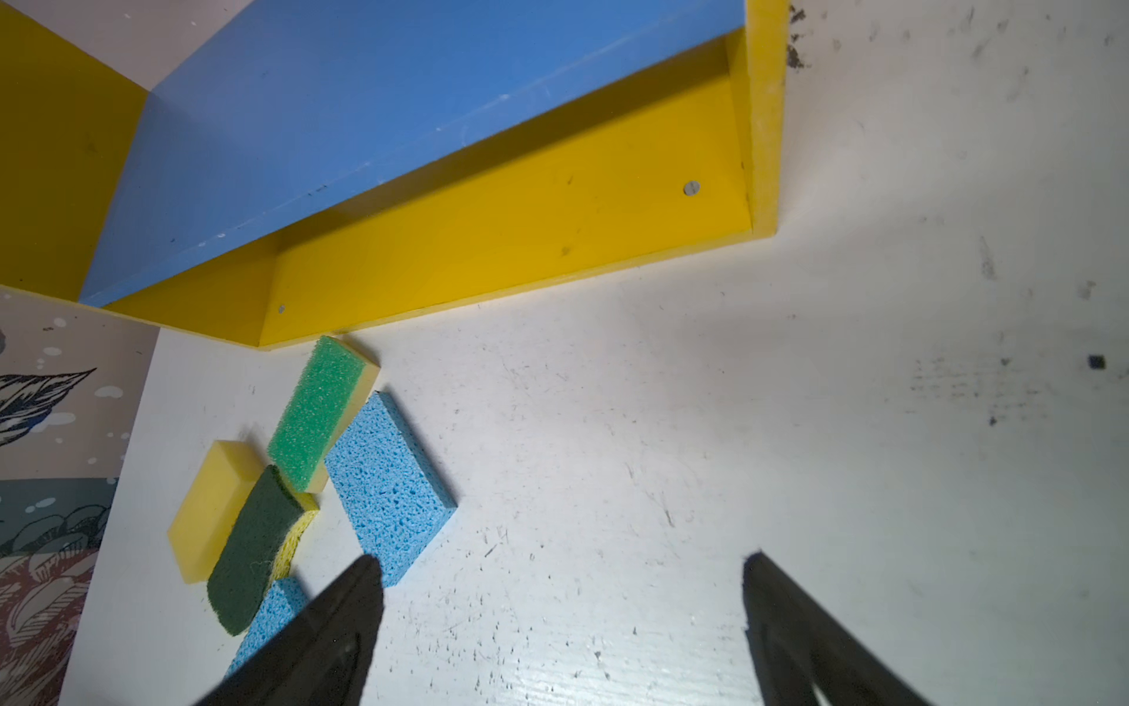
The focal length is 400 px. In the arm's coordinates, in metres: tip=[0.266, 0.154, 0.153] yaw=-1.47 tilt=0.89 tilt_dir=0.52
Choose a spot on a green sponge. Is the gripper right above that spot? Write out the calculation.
Green sponge: at (338, 376)
Spot straight below the gripper: (676, 525)
Error right in the image ≈ -0.272 m
Error up in the image ≈ 0.105 m
Image right, in the arm's axes = (cos(yaw), sin(yaw)) = (cos(-1.47), sin(-1.47)) = (0.101, -0.995)
Image up, in the arm's axes = (-sin(yaw), cos(yaw)) = (0.995, 0.101)
Move = error right × image right + error up × image up = -0.272 × (0.101, -0.995) + 0.105 × (0.995, 0.101) = (0.077, 0.281) m
Goal = tip + move = (0.266, 0.154) + (0.077, 0.281) = (0.343, 0.435) m
Length of the move = √(0.077² + 0.281²) = 0.291 m
Lined up (within 0.02 m)? 0.291 ≥ 0.02, so no
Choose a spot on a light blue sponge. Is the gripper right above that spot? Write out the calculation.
Light blue sponge: at (397, 503)
Spot straight below the gripper: (676, 525)
Error right in the image ≈ -0.197 m
Error up in the image ≈ 0.009 m
Image right, in the arm's axes = (cos(yaw), sin(yaw)) = (cos(-1.47), sin(-1.47)) = (0.101, -0.995)
Image up, in the arm's axes = (-sin(yaw), cos(yaw)) = (0.995, 0.101)
Move = error right × image right + error up × image up = -0.197 × (0.101, -0.995) + 0.009 × (0.995, 0.101) = (-0.011, 0.197) m
Goal = tip + move = (0.266, 0.154) + (-0.011, 0.197) = (0.255, 0.351) m
Length of the move = √((-0.011)² + 0.197²) = 0.197 m
Lined up (within 0.02 m)? 0.197 ≥ 0.02, so no
